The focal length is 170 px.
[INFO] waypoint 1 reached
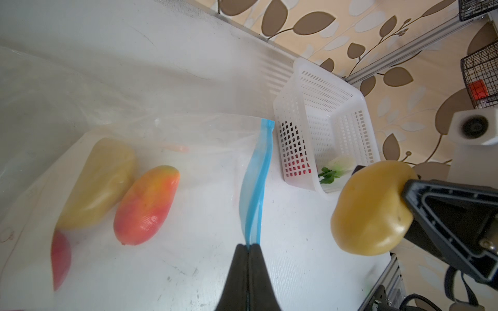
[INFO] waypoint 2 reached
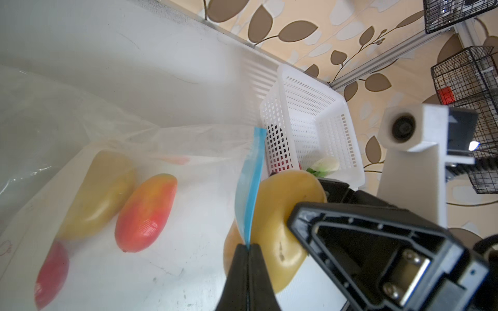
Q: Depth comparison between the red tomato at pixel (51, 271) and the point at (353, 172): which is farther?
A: The point at (353, 172).
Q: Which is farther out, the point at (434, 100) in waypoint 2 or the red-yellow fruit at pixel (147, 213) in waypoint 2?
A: The point at (434, 100) in waypoint 2.
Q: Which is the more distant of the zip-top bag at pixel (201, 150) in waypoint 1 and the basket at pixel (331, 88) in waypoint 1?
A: The basket.
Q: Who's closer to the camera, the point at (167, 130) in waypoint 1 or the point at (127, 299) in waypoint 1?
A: The point at (127, 299) in waypoint 1.
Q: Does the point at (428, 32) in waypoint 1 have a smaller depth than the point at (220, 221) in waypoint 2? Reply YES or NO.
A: NO.
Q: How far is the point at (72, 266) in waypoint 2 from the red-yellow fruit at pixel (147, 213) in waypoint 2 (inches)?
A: About 4.2 inches.
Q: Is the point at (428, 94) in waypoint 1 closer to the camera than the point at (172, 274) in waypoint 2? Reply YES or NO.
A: NO.
